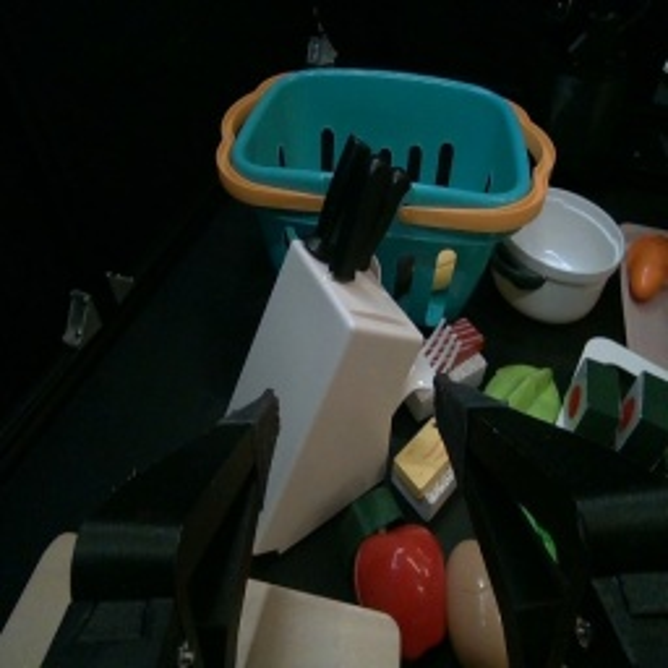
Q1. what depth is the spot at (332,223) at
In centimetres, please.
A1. About 22.8 centimetres.

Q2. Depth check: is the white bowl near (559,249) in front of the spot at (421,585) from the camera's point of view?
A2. nope

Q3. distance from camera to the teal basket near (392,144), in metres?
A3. 0.403 metres or so.

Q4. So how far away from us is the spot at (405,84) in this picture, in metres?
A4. Its depth is about 0.374 metres.

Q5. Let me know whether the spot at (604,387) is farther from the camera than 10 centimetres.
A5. yep

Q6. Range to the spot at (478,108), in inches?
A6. Roughly 14.2 inches from the viewpoint.

